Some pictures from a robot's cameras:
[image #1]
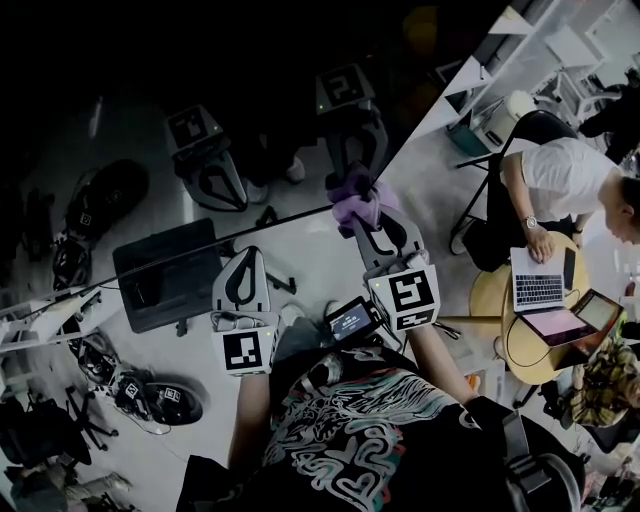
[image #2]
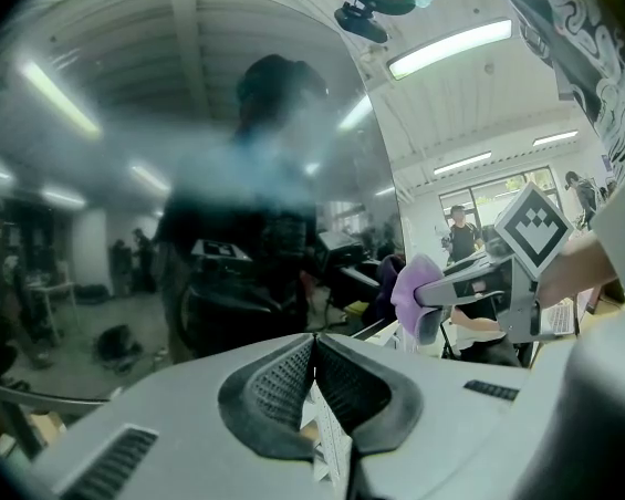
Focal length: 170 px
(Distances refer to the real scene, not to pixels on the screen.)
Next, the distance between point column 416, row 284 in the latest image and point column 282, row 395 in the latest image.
20.2 cm

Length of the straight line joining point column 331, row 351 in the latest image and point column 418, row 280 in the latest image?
17.1 cm

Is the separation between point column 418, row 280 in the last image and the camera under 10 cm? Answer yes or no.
no

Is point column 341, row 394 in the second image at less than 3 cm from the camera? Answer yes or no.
no

